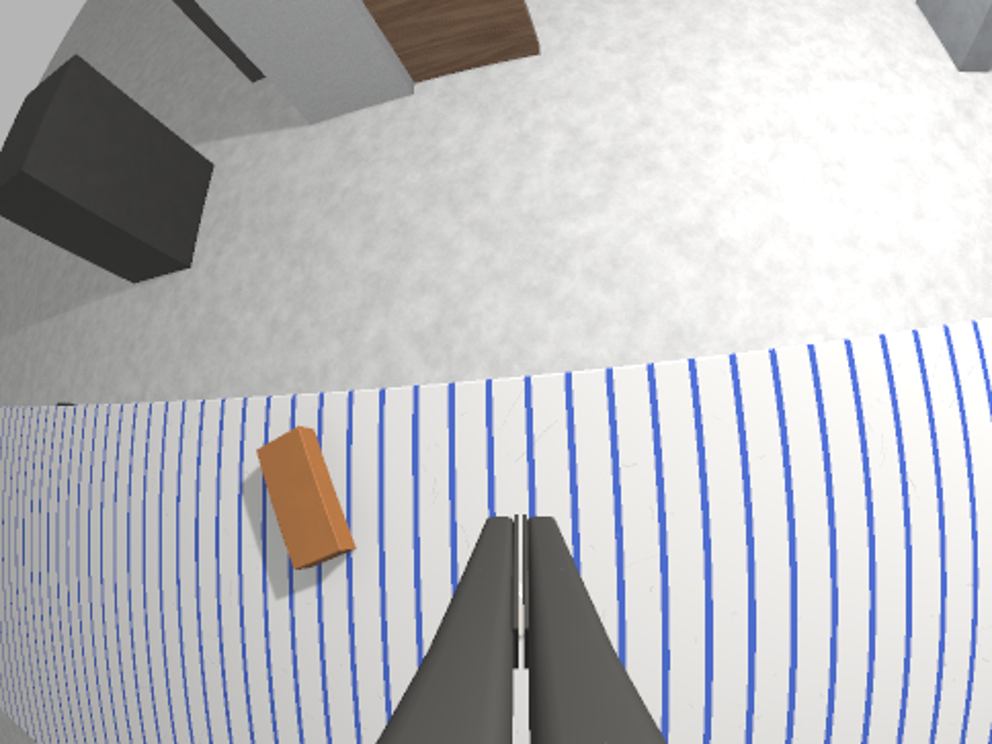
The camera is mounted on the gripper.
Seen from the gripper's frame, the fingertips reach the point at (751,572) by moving 15.1 cm to the right, 17.2 cm down and 13.5 cm forward.
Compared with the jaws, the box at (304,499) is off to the left.
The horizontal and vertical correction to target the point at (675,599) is 10.3 cm to the right and 19.2 cm down.
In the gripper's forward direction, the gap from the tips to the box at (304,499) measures 20.9 cm.
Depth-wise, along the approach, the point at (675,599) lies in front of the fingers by 13.6 cm.
